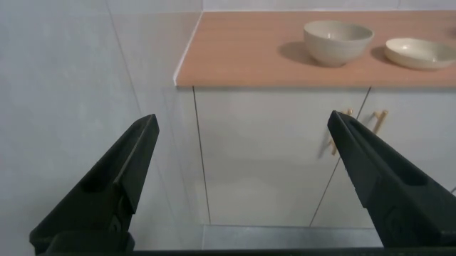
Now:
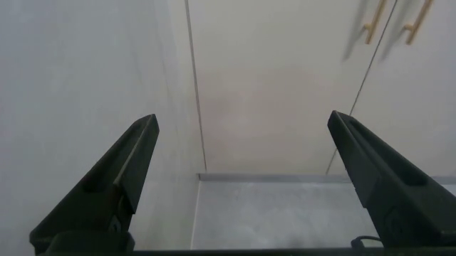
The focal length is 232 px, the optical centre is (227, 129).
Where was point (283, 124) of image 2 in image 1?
[272, 195]
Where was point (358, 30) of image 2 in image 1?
[326, 143]
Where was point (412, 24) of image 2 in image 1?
hidden
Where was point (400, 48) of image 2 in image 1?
hidden
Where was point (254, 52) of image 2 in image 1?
[248, 155]
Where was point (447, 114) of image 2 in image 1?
hidden
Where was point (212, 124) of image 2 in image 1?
[215, 195]
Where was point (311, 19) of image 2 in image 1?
[290, 138]
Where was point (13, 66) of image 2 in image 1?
out of view
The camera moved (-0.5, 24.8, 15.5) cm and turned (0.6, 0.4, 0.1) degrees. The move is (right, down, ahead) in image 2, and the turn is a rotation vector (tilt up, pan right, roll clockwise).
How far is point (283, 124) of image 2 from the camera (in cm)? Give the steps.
In image 1: (272, 195)
Lens distortion: small
With the camera's turn undone = (272, 195) rotated by (-0.6, -0.4, -0.1) degrees = (271, 197)
Shift in y = 197 - 124 = 73 px
Pixels from centre = 197 - 129 = 68 px
Depth = (focal length * move down - pixels from centre * move ahead) / shift = (232 * 24.8 - 68 * 15.5) / 73 = (5753.6 - 1054) / 73 = 4699.6 / 73 = 64.4 cm
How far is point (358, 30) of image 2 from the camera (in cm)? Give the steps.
In image 1: (326, 143)
Lens distortion: small
With the camera's turn undone = (326, 143) rotated by (-0.6, -0.4, -0.1) degrees = (324, 145)
Shift in y = 145 - 30 = 115 px
Pixels from centre = 145 - 129 = 16 px
Depth = (focal length * move down - pixels from centre * move ahead) / shift = (232 * 24.8 - 16 * 15.5) / 115 = (5753.6 - 248) / 115 = 5505.6 / 115 = 47.9 cm
